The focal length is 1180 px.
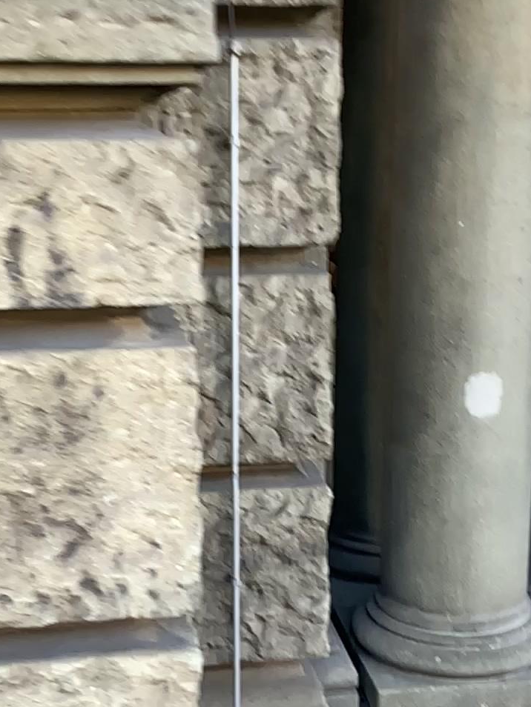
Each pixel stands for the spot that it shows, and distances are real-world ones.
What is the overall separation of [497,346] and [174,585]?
4.71 ft

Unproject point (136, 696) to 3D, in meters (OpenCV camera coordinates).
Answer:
(-0.21, 0.56, 1.90)

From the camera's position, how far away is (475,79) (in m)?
2.91

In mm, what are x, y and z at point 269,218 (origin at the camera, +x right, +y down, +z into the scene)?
(9, -300, 2638)

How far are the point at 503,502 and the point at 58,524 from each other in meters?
1.63

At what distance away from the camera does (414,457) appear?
10.3ft

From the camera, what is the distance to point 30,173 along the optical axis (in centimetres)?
171

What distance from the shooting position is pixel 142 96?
69.3 inches

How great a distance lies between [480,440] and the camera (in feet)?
10.1

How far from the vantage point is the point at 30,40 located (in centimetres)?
165

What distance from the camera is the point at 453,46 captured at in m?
2.90

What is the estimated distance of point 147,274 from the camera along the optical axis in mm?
1765

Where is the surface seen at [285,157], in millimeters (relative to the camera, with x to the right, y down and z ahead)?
(46, -433, 2627)

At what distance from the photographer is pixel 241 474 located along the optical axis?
2734 mm
